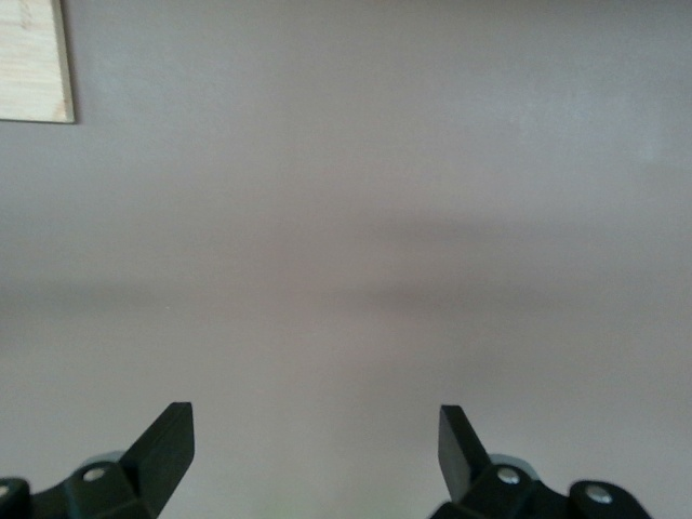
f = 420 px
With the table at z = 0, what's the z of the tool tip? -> I'd estimate 377 mm.
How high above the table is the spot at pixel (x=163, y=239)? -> Its height is 0 mm.
